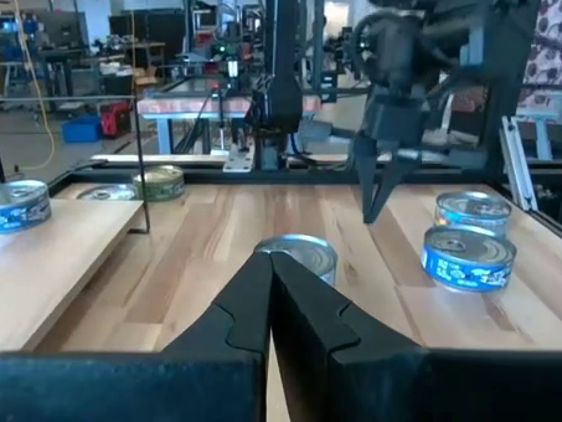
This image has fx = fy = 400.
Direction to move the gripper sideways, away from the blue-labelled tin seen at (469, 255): left.
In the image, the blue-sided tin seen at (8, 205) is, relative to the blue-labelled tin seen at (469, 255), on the left.
